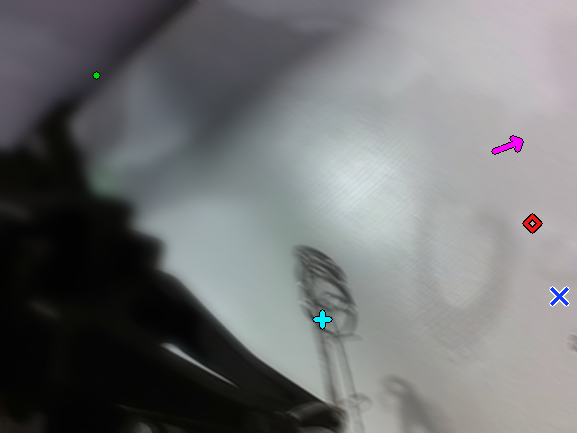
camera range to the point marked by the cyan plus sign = 14.5 inches
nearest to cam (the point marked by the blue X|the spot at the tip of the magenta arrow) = The point marked by the blue X
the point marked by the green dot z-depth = 24.9 inches
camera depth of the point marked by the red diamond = 12.8 inches
